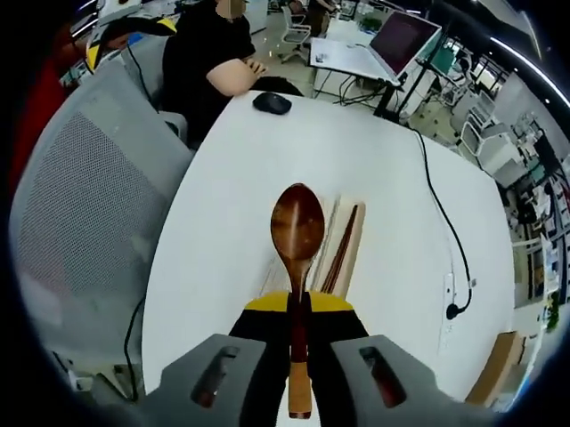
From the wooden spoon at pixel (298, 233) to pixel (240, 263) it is 17.1cm.
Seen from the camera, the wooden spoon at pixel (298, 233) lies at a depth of 13.3cm.
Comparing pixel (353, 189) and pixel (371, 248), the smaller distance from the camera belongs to pixel (371, 248).
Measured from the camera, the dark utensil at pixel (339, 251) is 28.6cm away.
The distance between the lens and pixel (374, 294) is 26.9cm.
